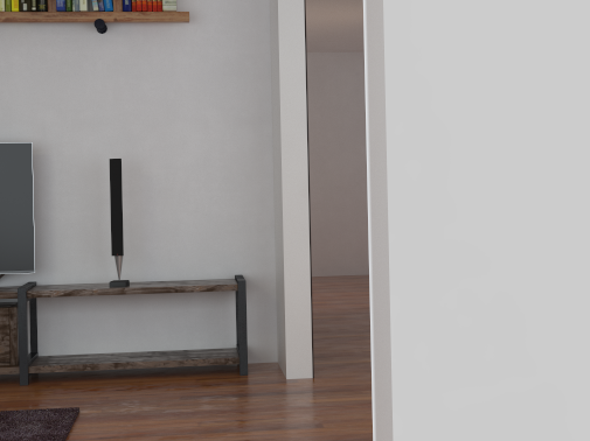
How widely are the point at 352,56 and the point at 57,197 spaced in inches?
249

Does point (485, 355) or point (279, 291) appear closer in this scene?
point (485, 355)

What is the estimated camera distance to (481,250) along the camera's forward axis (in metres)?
0.95

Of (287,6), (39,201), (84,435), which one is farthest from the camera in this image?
(39,201)

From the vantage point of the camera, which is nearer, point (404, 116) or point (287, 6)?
point (404, 116)

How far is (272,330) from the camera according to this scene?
594 cm

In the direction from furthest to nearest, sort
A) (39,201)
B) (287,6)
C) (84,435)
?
(39,201), (287,6), (84,435)

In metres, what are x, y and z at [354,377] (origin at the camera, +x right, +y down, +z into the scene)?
(0.31, 0.82, 5.41)

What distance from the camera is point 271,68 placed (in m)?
5.85

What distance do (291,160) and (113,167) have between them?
3.17ft

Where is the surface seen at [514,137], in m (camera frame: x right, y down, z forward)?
(0.20, -0.08, 0.95)

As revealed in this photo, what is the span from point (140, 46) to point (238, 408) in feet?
7.31

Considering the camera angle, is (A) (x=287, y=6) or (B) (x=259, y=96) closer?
(A) (x=287, y=6)

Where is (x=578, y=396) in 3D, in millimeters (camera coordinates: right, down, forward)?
(264, 163, 960)

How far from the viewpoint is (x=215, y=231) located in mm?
5893

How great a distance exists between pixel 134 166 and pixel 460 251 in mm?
5014

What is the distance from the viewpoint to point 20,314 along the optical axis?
17.8 feet

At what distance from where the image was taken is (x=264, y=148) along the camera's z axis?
591 centimetres

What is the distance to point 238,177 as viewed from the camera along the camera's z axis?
590 centimetres

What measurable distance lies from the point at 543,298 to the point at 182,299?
5022 mm

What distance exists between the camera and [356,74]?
11566 mm

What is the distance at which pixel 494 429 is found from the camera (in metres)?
0.95

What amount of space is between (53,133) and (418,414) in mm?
5100
